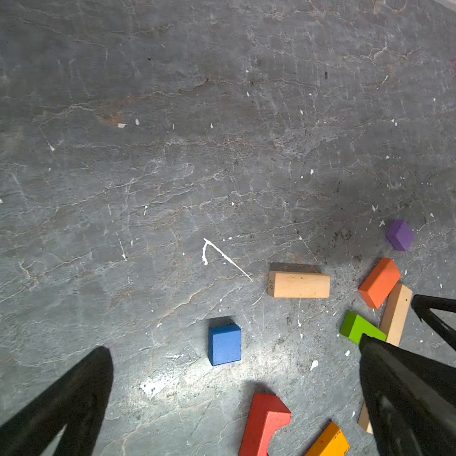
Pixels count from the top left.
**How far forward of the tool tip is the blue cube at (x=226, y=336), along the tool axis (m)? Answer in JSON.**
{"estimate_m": 0.113}

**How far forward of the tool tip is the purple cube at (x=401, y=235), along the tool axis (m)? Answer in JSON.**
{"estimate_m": 0.238}

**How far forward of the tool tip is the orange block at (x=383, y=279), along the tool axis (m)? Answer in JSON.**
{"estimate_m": 0.200}

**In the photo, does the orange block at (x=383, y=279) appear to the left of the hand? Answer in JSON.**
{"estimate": false}

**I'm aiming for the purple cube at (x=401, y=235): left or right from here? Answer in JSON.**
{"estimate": "right"}

